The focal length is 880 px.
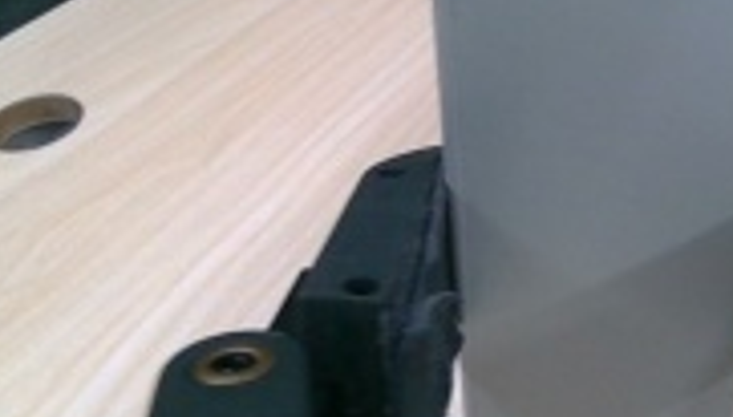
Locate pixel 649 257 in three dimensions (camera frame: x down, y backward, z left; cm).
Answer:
(0.5, -9.4, -3.1)

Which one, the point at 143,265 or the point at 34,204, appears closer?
the point at 143,265

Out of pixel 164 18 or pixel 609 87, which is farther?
pixel 164 18

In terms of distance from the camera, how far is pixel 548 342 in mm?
105

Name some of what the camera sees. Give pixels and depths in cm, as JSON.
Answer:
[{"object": "post", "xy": [641, 99], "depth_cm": 8.2}]

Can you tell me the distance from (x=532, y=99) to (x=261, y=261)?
12.80 inches

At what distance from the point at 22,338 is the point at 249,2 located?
0.880 ft

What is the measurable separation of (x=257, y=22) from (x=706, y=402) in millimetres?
478

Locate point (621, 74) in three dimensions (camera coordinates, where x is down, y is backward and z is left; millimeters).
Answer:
(-13, -81, -24)

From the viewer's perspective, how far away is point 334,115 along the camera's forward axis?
1.559ft

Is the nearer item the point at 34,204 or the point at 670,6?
the point at 670,6

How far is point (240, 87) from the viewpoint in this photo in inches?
19.82

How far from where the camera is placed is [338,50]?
1.712 ft

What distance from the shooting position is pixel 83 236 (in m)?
0.428

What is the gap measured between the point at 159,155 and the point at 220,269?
0.092 m

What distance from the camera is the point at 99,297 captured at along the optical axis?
1.307 ft

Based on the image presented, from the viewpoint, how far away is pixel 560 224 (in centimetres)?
9.3

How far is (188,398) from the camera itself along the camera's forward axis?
0.068 m
